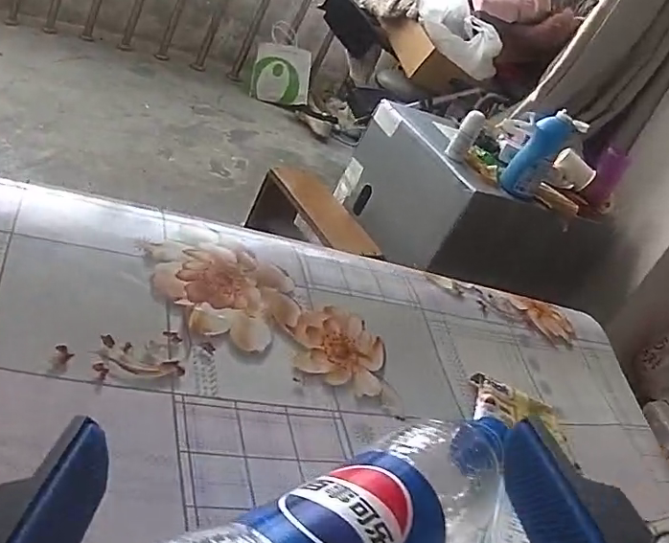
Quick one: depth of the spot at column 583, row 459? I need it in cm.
39.4

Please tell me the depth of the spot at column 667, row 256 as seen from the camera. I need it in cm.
131.2

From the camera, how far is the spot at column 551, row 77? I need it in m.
1.334

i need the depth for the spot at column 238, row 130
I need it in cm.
181.4

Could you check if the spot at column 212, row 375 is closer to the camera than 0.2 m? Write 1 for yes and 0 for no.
0

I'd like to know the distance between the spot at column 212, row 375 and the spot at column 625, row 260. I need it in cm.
137.1

